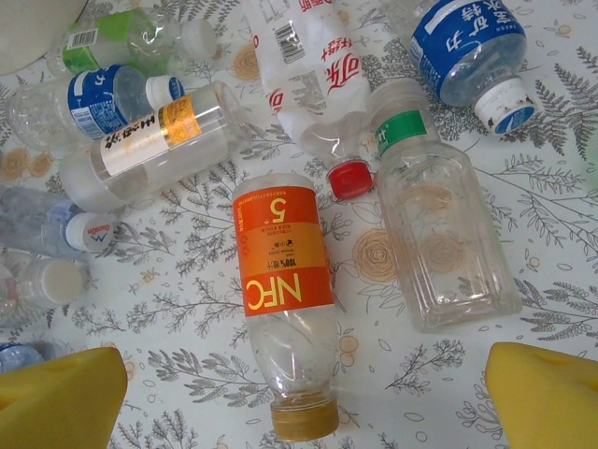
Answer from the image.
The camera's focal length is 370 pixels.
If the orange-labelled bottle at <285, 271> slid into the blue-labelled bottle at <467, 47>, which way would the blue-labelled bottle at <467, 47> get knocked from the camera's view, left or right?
right
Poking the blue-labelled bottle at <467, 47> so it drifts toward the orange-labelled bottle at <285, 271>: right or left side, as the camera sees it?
right
